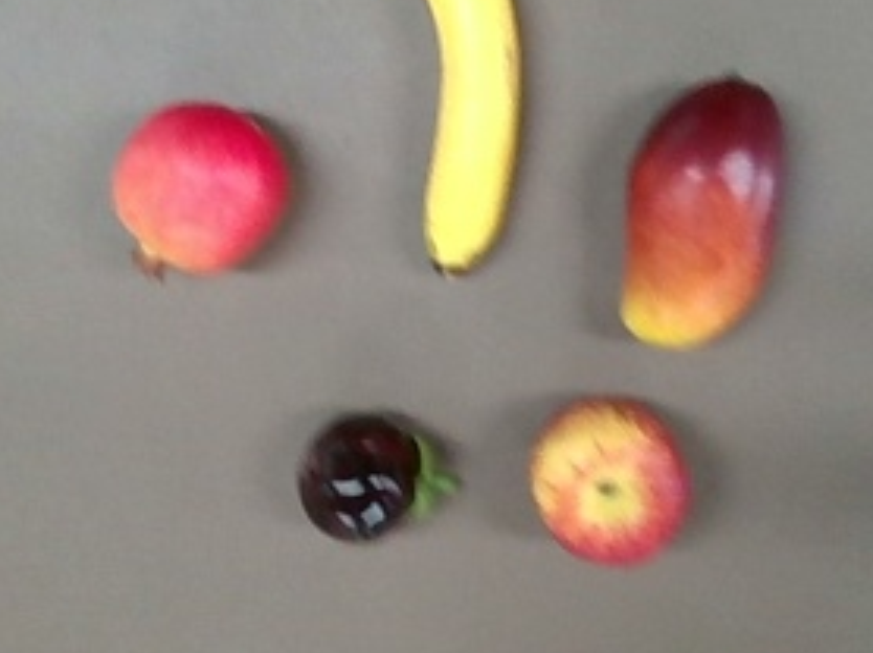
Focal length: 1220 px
For my lab report, what is the width of the red fruit at (199,177) in centimetres? Number only.
7.8
Compared to 3 cm, is the dark fruit at (365,475) wider?
yep
What is the direct line distance between the red fruit at (199,177) and the dark fruit at (365,475) in centimetres? Number only.
15.5
